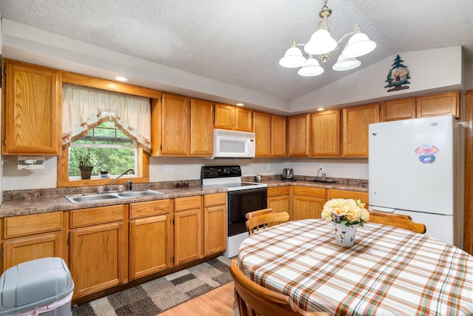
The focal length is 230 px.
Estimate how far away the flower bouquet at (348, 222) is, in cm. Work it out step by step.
Endpoints: (345, 198), (345, 247)
Real size ≈ 27.7 cm
Size in pixels = 247 - 198 = 49 px
Depth = focal length * real size / size in pixels = 230 * 27.7 / 49 = 130.0 cm
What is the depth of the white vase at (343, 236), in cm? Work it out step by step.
Endpoints: (332, 226), (358, 226)
Real size ≈ 14.9 cm
Size in pixels = 358 - 332 = 26 px
Depth = focal length * real size / size in pixels = 230 * 14.9 / 26 = 131.8 cm
